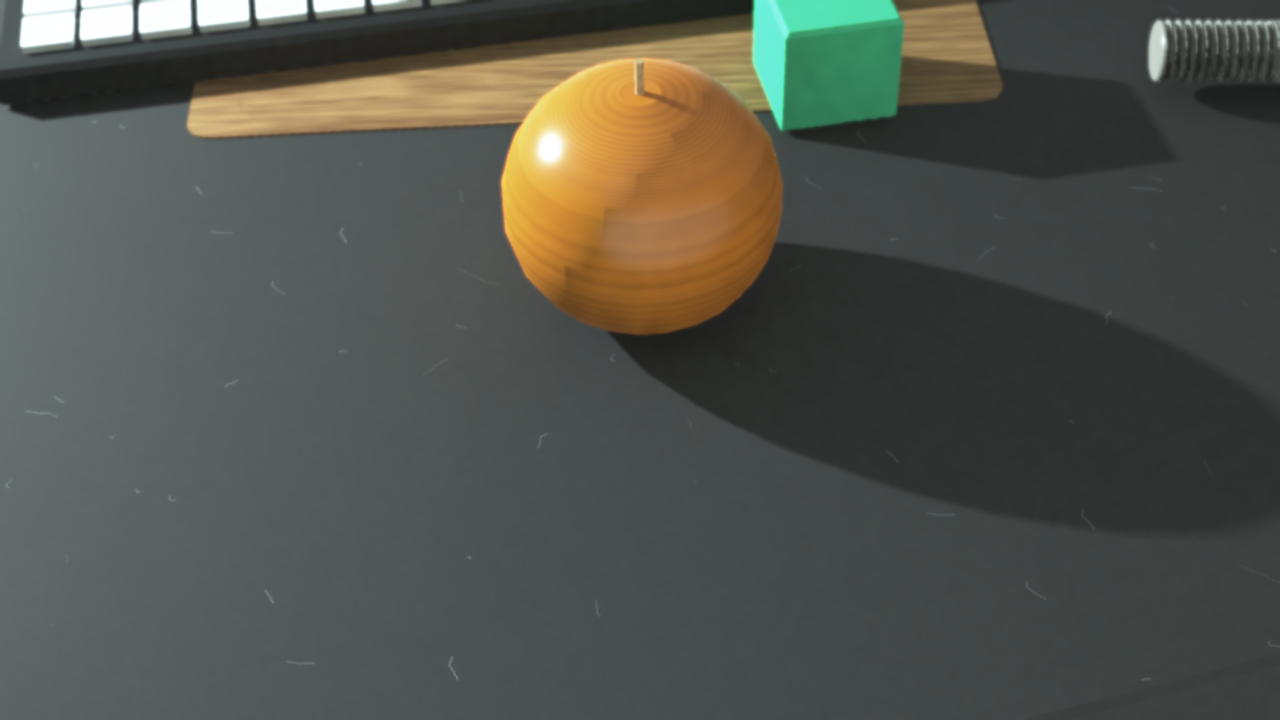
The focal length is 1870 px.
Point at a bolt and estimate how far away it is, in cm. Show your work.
Location: (1215, 51)
Endpoints: (1214, 23), (1214, 80)
Size in the image = 80 - 23 = 57 px
Actual size ~ 1.8 cm
Depth = focal length * actual size / size in the image = 1870 * 1.8 / 57 = 59.1 cm
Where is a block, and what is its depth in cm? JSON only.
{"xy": [828, 59], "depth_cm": 57.6}
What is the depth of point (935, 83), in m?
0.611
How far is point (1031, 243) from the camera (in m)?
0.555
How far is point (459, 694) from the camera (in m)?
0.444
